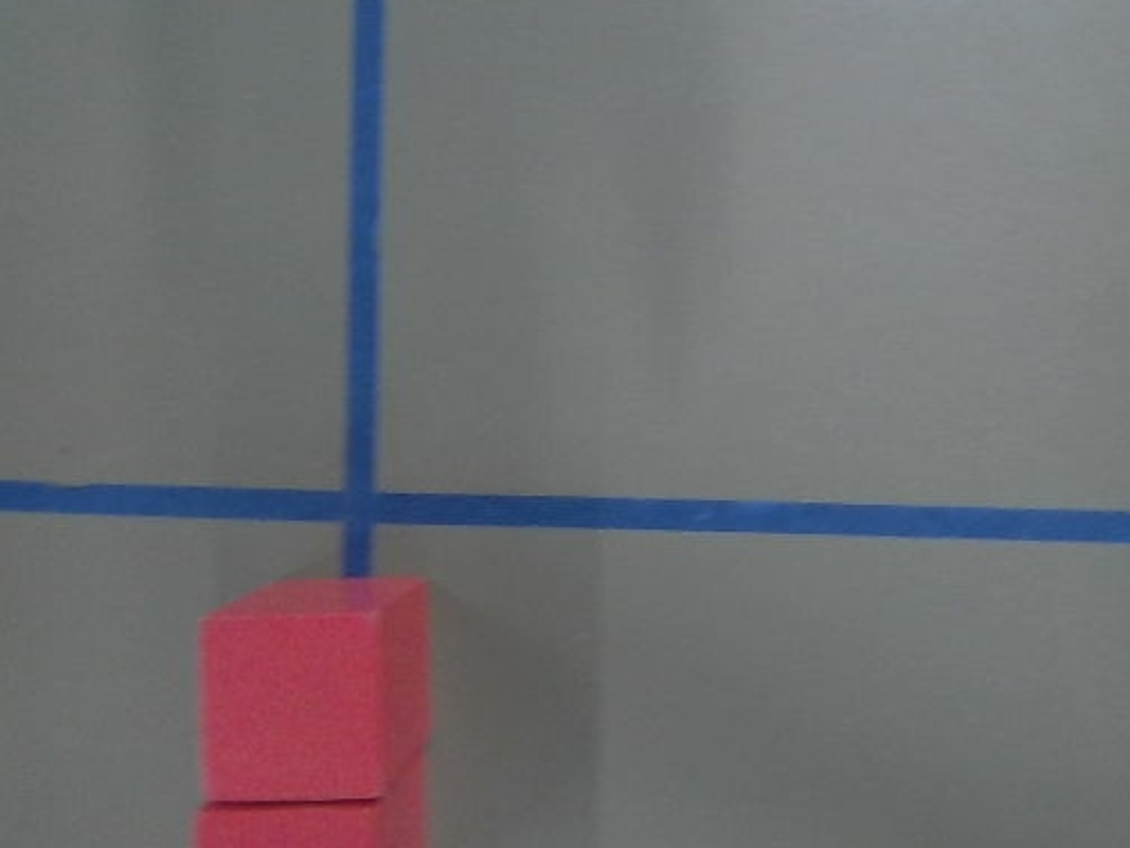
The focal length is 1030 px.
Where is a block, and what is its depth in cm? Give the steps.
Pixel: (312, 665)
Opposite edges: (203, 692), (427, 687)
Size in the image = sqrt((427 - 203)^2 + (692 - 687)^2) = 224 px
Actual size: about 6.5 cm
Distance = focal length * actual size / size in the image = 1030 * 6.5 / 224 = 29.9 cm
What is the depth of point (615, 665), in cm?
32.7
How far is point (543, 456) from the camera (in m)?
0.33
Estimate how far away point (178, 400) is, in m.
0.33
